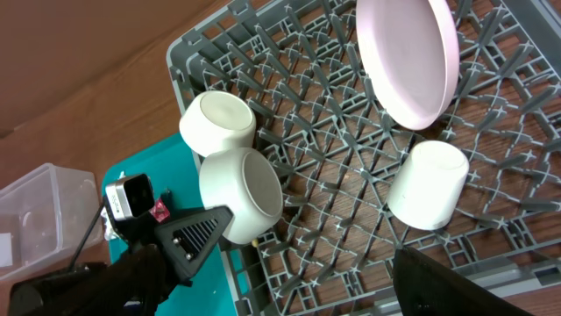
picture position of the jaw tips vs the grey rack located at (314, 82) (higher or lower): Lower.
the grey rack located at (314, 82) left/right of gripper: Right.
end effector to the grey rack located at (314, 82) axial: 401 millimetres.
